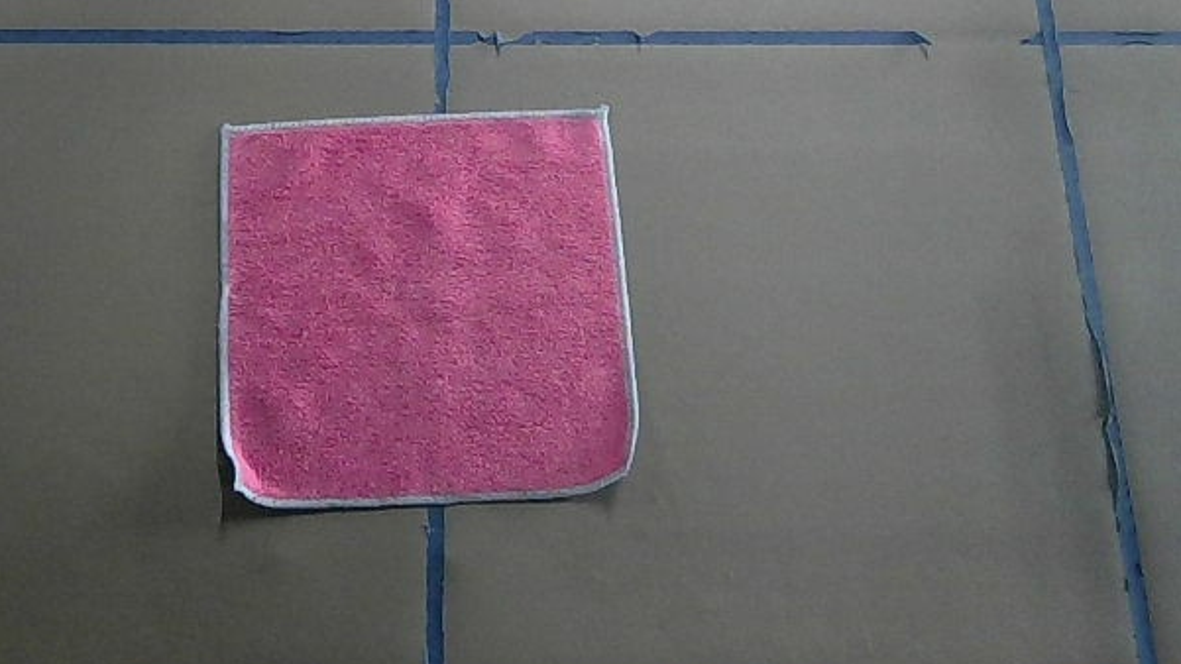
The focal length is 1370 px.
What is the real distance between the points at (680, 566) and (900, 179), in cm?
28.0
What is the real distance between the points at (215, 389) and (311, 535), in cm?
10.4
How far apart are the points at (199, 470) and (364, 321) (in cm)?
12.9
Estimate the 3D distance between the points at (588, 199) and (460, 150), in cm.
8.6
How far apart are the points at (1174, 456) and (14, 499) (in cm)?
67.4
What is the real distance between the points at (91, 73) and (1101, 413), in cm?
65.9
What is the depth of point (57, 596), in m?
0.767
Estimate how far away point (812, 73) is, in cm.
89.0
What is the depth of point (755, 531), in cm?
78.8
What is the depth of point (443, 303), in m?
0.828
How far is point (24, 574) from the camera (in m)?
0.774
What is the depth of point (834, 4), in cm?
90.5
